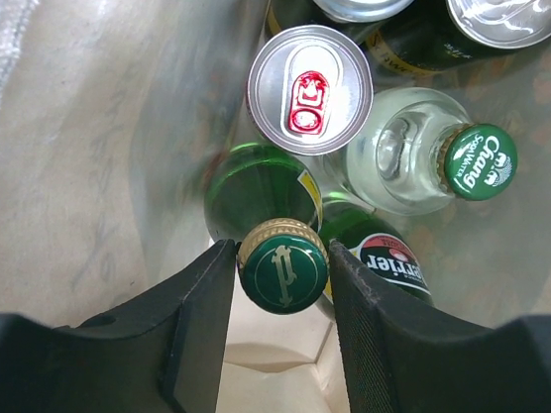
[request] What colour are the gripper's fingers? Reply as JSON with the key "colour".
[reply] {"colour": "black"}
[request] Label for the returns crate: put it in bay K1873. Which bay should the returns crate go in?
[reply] The returns crate should go in bay K1873.
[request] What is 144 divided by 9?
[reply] It's 16.
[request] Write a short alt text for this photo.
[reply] A black two-fingered gripper at the green cap of a bottle, with other bottles and cans close by.
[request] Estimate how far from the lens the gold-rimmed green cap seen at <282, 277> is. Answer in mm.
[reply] roughly 114 millimeters
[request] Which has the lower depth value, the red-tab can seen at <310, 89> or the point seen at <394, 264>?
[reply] the red-tab can
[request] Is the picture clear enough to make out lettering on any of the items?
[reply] Yes, the focus is sharp enough that some of the lettering on the items can be read.
